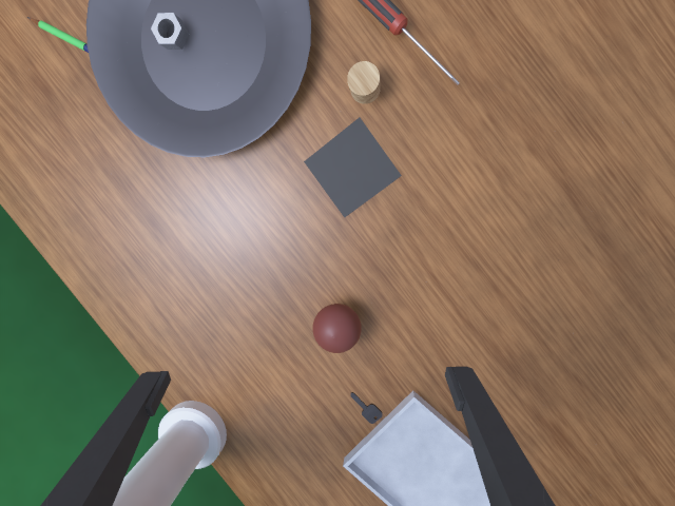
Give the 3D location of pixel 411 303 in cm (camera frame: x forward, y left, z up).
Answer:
(44.1, -8.9, -6.0)

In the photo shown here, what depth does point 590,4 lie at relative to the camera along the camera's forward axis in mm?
371

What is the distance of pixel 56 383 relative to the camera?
0.520 meters

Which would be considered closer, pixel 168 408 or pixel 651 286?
pixel 651 286

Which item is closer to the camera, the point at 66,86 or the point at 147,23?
the point at 147,23

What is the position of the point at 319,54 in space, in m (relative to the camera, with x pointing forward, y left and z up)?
(0.414, 0.021, 0.224)

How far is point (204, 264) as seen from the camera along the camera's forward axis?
1.544 ft

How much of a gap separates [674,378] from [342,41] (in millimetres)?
531

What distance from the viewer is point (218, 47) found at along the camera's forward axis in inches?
16.69

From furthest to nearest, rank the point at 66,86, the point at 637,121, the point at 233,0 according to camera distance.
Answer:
the point at 66,86
the point at 233,0
the point at 637,121

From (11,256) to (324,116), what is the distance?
553mm

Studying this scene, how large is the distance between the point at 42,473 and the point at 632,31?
0.819m

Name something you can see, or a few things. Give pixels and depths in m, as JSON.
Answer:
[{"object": "tile", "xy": [352, 168], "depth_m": 0.425}, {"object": "key", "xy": [368, 410], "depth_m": 0.466}, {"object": "screwdriver", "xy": [397, 24], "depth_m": 0.380}, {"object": "plate", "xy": [203, 78], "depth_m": 0.432}, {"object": "ball", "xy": [336, 328], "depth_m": 0.401}, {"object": "nut", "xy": [165, 25], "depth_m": 0.422}]

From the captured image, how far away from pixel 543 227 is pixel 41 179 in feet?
2.060

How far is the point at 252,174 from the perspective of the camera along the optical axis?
445 millimetres

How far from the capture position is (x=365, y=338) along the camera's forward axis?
45.6cm

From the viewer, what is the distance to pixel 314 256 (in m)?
0.449

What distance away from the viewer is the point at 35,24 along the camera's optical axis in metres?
0.454
